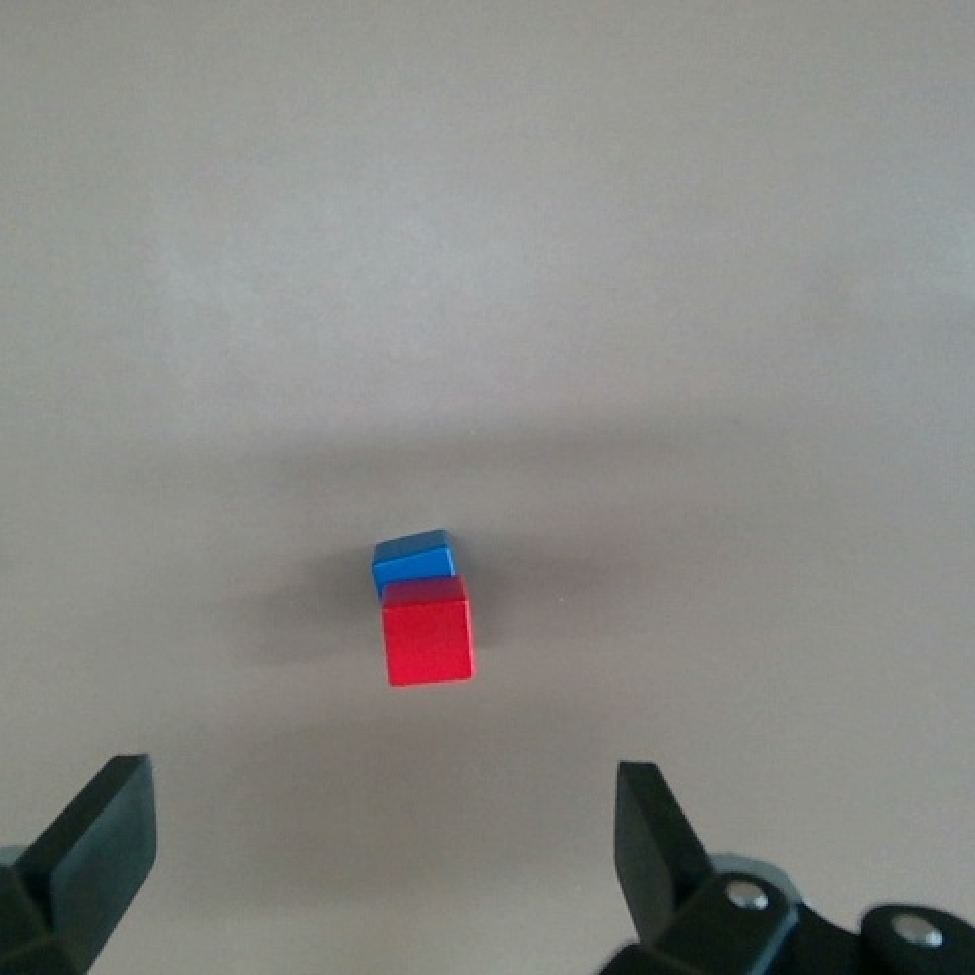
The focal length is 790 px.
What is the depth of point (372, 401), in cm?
51.7
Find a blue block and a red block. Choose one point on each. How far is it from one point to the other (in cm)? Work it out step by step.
Blue block: at (419, 557), depth ≈ 48.8 cm
Red block: at (423, 610), depth ≈ 44.2 cm
Difference across the image ≈ 2.6 cm
Depth difference = 48.8 - 44.2 = 4.6 cm
Distance = √(difference across the image² + depth difference²) = √(2.6² + 4.6²) = 5.3 cm
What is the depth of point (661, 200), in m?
0.502
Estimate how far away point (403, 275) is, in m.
0.503
